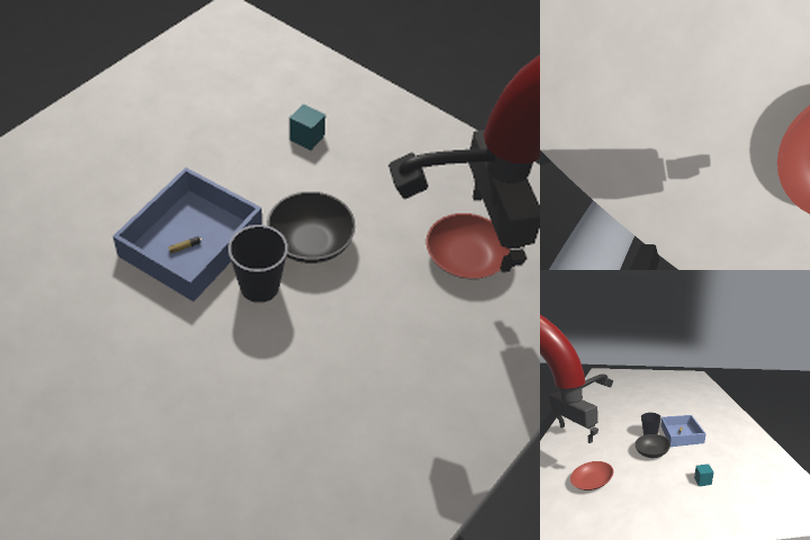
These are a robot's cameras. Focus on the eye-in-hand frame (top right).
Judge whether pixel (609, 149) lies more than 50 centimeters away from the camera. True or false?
false
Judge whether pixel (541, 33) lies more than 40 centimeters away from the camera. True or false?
false
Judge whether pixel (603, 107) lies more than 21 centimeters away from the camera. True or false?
true
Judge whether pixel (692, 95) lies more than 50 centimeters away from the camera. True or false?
false
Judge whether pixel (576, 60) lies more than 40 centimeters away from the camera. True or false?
false
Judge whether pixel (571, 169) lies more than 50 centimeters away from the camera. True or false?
false
